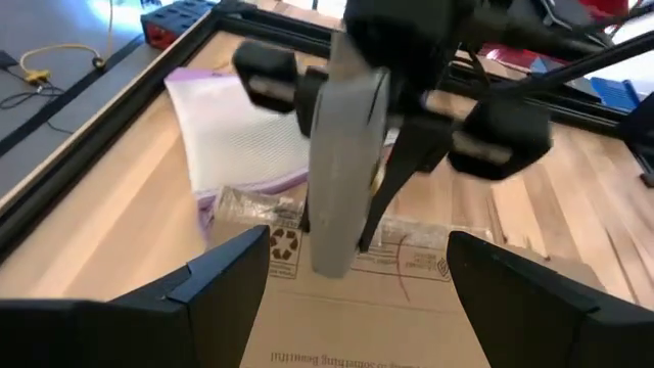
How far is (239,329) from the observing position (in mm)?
81

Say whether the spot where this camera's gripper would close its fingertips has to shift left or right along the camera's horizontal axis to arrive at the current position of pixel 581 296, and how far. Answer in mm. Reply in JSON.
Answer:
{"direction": "right", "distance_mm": 38}

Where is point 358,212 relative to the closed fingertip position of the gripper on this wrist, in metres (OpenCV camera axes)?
(0.004, -0.007, 0.053)

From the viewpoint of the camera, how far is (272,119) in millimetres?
398

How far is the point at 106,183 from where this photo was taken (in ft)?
1.034

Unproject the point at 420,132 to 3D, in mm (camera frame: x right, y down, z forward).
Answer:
(52, -31, 191)

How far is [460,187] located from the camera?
413mm

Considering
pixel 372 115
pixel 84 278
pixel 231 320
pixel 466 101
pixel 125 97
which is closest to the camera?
pixel 231 320

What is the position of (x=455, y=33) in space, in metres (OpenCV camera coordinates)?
(0.061, -0.075, 0.161)

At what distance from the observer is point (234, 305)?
0.252ft

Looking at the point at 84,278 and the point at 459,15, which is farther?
the point at 84,278

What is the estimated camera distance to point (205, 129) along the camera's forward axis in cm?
36.0

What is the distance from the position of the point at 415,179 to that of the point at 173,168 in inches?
10.86

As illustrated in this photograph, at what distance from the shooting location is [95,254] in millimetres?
271

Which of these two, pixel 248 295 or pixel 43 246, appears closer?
pixel 248 295

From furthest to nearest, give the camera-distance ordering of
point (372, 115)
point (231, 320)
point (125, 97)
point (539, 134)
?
1. point (125, 97)
2. point (539, 134)
3. point (372, 115)
4. point (231, 320)

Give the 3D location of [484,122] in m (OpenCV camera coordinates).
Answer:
(0.089, -0.037, 0.189)

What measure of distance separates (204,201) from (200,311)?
257mm

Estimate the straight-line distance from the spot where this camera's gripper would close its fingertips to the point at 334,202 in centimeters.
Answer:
4.8

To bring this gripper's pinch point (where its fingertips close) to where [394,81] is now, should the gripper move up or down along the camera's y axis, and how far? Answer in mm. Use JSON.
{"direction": "up", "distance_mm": 80}

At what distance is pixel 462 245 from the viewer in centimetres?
9.6

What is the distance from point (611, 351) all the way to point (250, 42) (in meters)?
0.221

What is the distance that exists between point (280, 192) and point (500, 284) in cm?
28.3

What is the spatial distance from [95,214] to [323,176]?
0.256 metres

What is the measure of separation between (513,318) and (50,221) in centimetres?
34.9

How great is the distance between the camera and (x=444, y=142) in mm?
194

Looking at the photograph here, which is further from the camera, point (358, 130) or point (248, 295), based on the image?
point (358, 130)
